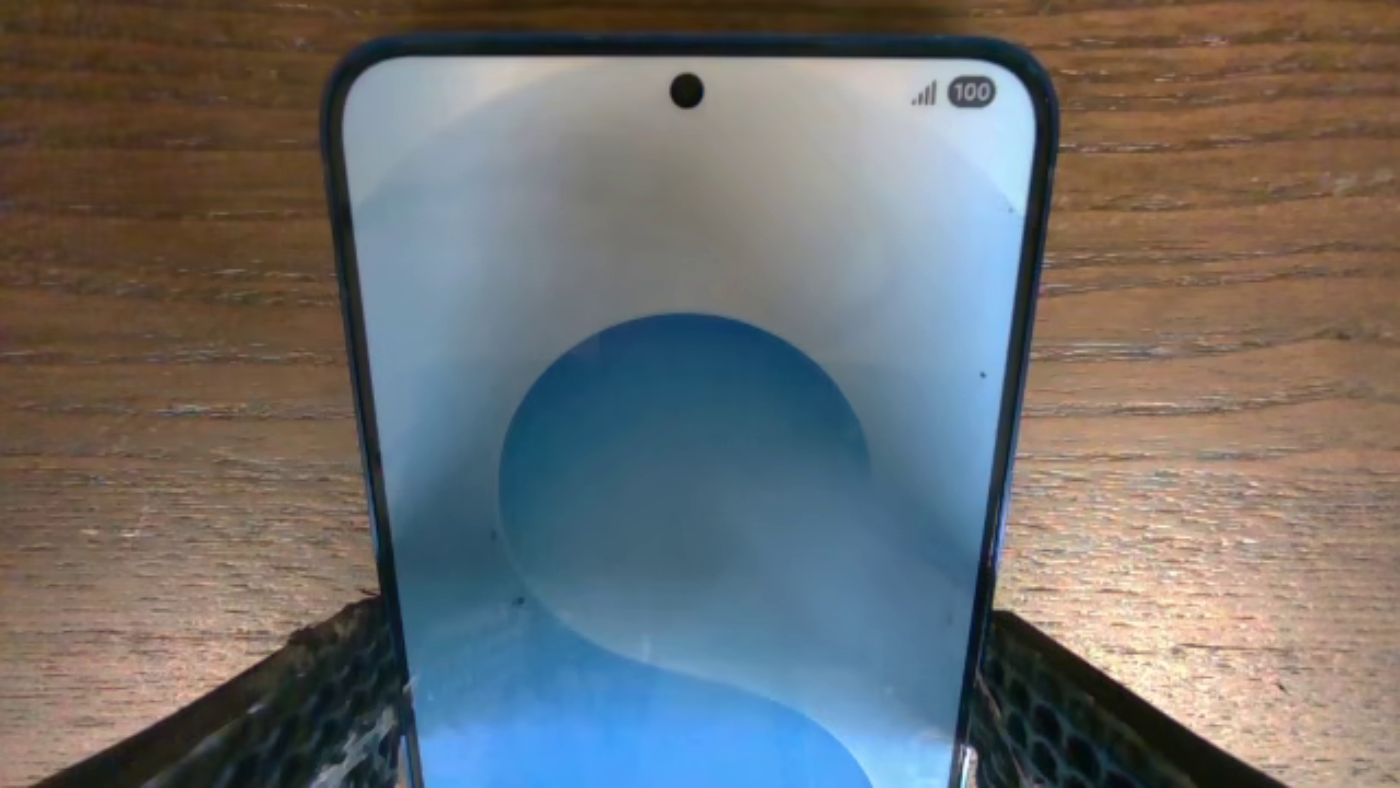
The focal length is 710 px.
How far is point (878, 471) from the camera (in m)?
0.083
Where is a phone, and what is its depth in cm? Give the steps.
Pixel: (692, 237)
Edge pixels: (357, 411), (1018, 411)
Span in the image = 1018 - 357 = 661 px
True span: about 7.6 cm
Distance from the camera = focal length * true span / span in the image = 710 * 7.6 / 661 = 8.2 cm
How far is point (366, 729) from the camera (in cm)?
8.2
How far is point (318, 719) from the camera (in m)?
0.073
